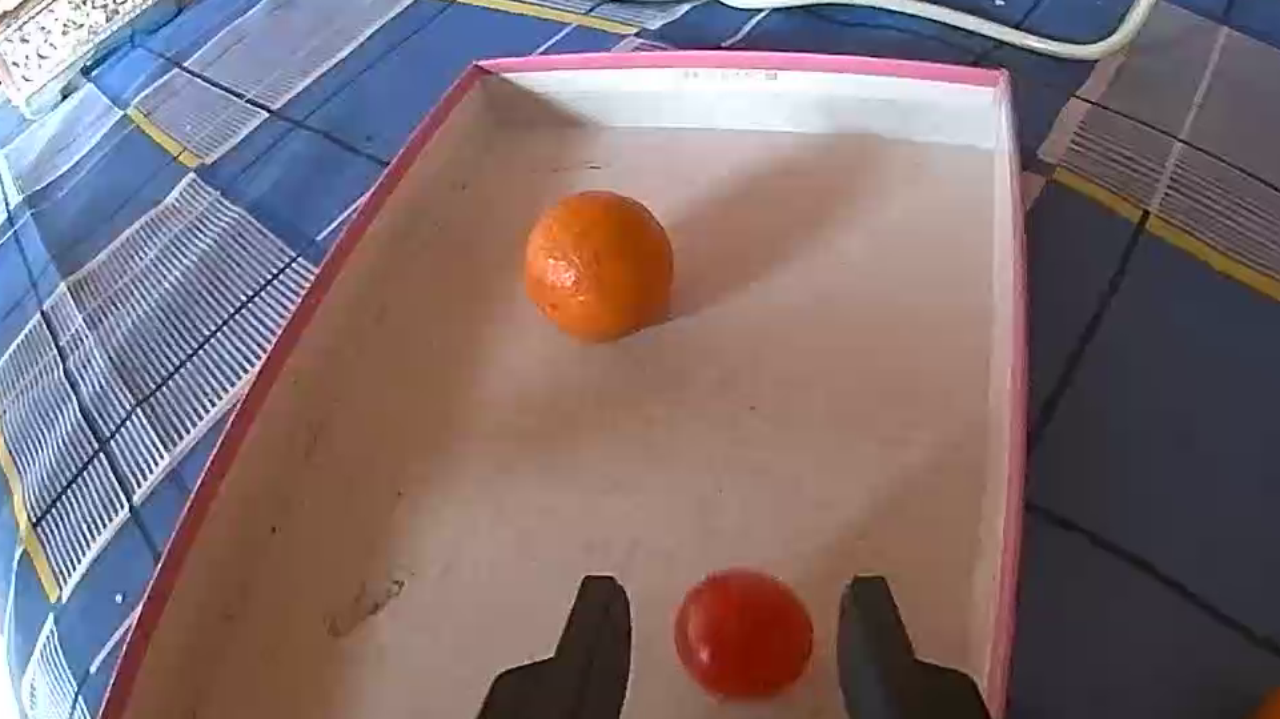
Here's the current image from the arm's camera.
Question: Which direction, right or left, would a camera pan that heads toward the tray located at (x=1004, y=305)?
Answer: Right

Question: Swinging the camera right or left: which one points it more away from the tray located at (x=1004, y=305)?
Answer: Left

